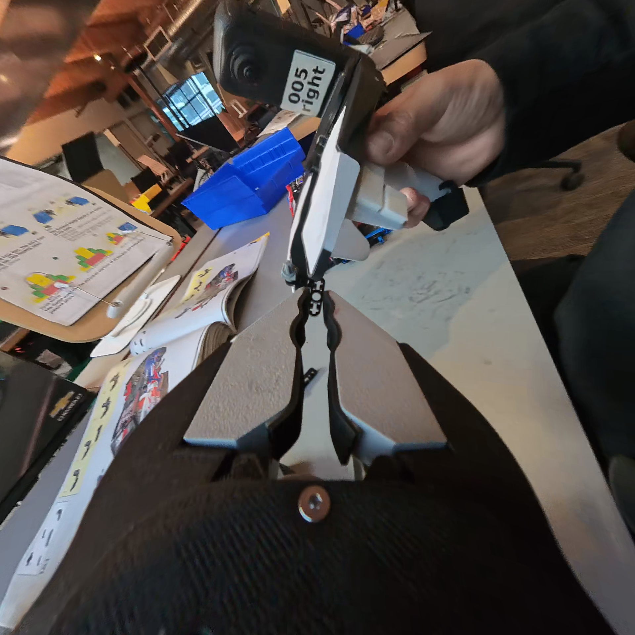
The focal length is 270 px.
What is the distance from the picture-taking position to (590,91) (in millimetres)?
172

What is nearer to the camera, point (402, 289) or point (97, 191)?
point (402, 289)

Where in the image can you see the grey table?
(429,292)

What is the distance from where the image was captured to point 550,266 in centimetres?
29.0

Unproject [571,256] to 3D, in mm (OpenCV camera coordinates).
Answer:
(277, -66, 291)

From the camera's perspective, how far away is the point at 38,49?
357.8 cm

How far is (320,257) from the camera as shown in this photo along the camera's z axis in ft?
0.442

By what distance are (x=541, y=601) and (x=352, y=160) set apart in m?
0.158

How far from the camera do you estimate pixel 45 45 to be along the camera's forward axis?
355.2cm

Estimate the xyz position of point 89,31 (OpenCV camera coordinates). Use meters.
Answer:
(-4.014, -5.020, 4.683)

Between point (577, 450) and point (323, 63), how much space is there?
267mm

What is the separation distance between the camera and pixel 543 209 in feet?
3.562

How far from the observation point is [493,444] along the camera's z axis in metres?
0.064

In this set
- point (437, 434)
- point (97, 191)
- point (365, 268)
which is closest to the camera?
point (437, 434)

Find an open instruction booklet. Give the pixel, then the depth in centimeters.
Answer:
(213, 299), 37.1 centimeters

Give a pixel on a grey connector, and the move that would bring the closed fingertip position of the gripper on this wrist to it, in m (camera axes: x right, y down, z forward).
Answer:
(288, 272), offset (-0.016, -0.011, 0.003)

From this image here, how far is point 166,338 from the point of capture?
38.0 cm

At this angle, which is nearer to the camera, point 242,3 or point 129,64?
point 242,3

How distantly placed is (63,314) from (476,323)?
22.29 inches

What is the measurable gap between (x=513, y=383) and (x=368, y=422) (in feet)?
0.437
